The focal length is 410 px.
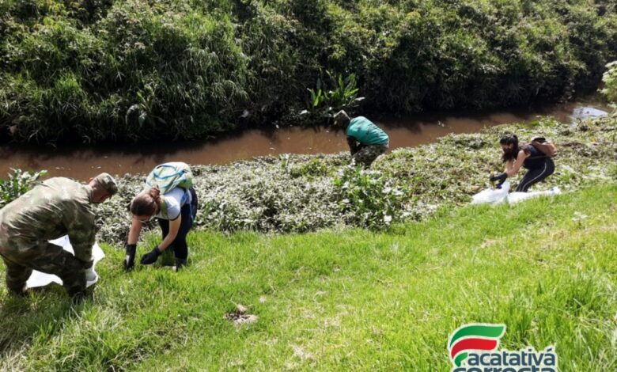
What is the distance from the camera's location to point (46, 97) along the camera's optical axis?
31.5ft

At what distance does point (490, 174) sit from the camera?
9.62 meters

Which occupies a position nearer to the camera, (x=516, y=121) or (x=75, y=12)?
(x=75, y=12)

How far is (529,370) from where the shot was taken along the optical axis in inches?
91.3

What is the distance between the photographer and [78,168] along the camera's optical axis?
9.53m

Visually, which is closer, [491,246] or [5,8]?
[491,246]

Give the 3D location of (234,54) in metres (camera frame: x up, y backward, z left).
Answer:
(3.92, -12.16, 2.20)

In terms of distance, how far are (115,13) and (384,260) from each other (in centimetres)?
997

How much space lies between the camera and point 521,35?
17.5m

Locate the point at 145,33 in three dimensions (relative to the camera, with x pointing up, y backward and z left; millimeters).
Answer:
(4079, -10953, 4355)

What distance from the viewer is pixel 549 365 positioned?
2275mm

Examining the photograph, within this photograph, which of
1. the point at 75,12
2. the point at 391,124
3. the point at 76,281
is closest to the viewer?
the point at 76,281

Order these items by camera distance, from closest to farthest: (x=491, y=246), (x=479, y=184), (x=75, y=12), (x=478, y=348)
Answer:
(x=478, y=348)
(x=491, y=246)
(x=479, y=184)
(x=75, y=12)

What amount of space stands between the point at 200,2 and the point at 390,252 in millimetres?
10828

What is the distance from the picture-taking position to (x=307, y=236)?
6223 millimetres

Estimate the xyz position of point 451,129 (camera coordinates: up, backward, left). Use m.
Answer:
(1.98, -14.33, -5.00)

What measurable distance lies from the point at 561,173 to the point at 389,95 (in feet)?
22.8

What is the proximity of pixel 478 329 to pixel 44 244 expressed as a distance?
158 inches

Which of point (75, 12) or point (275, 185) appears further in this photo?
point (75, 12)

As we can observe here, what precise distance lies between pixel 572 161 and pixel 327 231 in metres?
7.17

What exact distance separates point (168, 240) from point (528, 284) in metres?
3.77

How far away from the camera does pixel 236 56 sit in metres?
12.2

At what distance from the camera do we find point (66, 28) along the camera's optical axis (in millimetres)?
10258
